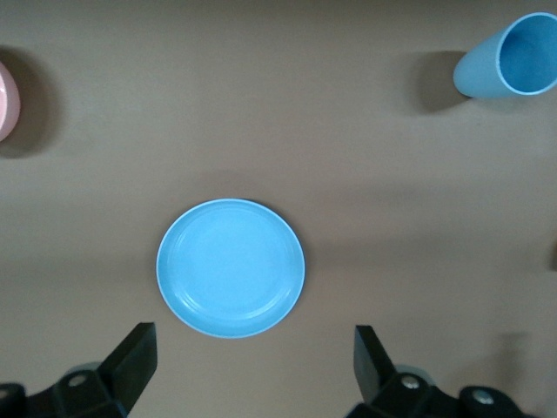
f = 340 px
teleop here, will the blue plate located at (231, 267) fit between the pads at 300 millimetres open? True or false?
True.
